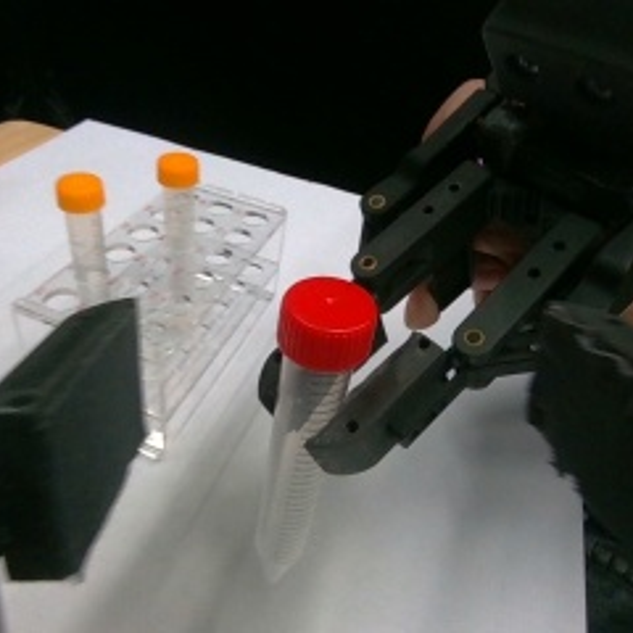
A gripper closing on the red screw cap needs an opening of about 2 centimetres.
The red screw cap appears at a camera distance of 12 centimetres.
